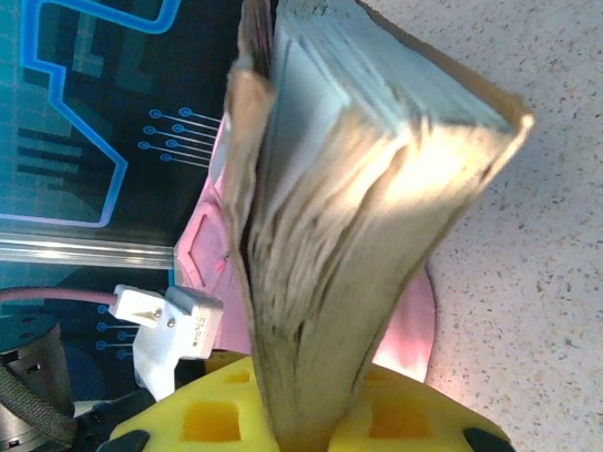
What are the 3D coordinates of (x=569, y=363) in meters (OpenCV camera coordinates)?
(0.138, 0.071, 0.224)

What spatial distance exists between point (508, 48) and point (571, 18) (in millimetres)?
39

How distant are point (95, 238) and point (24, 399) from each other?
0.73m

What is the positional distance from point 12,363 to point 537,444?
27.8 centimetres

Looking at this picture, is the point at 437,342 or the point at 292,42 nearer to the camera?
the point at 292,42

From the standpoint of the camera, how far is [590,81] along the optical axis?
22.9 centimetres

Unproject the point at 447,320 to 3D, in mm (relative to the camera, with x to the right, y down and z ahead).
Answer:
(98, 64, 294)

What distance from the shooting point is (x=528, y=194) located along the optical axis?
253mm

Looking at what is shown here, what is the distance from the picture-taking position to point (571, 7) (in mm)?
241

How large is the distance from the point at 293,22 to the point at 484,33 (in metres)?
0.28

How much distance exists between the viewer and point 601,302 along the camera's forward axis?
0.21 metres

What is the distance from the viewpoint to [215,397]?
7.2 centimetres

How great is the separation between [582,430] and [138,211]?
30.54 inches

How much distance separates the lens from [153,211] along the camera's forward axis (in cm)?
83.7

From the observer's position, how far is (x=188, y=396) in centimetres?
7.2

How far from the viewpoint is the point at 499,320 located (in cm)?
26.0

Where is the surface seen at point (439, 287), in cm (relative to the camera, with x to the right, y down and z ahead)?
(9.6, 4.3, 30.2)

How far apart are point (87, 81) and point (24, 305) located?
47.9cm

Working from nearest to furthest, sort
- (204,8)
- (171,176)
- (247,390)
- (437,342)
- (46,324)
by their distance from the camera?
1. (247,390)
2. (46,324)
3. (437,342)
4. (204,8)
5. (171,176)

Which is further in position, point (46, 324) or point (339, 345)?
point (46, 324)

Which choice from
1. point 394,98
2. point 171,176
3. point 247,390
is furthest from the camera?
point 171,176

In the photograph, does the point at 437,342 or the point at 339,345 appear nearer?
the point at 339,345

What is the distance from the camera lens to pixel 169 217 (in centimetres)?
86.5
